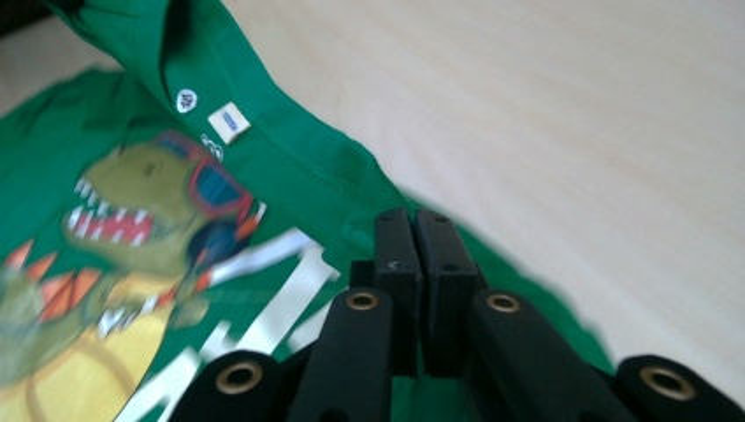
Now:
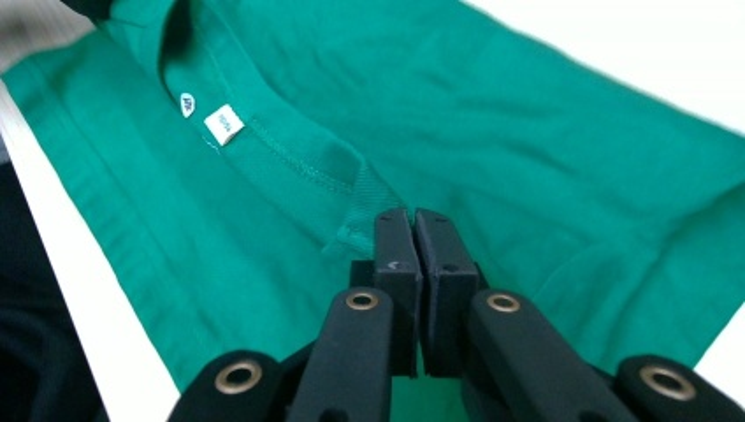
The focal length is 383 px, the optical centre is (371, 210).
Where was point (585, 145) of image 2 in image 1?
hidden
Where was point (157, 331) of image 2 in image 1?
out of view
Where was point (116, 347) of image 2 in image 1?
out of view
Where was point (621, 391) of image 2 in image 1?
on the gripper
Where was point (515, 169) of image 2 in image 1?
hidden
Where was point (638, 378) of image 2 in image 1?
on the gripper
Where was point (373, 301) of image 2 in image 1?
on the gripper
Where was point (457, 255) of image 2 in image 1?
on the gripper
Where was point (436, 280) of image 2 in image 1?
on the gripper
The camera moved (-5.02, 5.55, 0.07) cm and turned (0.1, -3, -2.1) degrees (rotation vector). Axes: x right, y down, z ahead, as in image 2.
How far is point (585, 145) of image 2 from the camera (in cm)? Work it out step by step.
Same point in image 1: hidden, so can't triangulate
Depth: about 18.0 cm
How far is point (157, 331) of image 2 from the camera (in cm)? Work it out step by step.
Same point in image 1: out of view, so can't triangulate
Depth: about 15.2 cm
